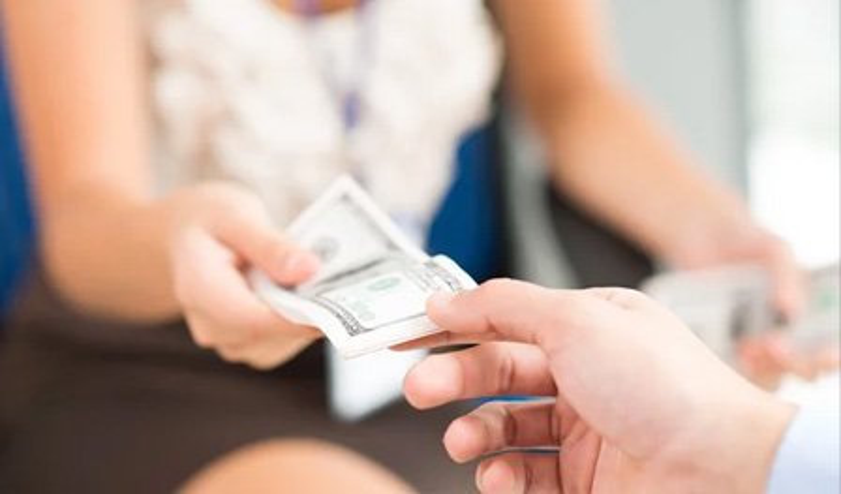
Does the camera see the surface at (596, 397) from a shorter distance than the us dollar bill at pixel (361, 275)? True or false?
true
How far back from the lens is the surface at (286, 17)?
41.0 inches
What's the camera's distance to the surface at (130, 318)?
39.9 inches
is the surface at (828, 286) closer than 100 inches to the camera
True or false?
true
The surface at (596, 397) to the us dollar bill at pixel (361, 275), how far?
6.3 inches
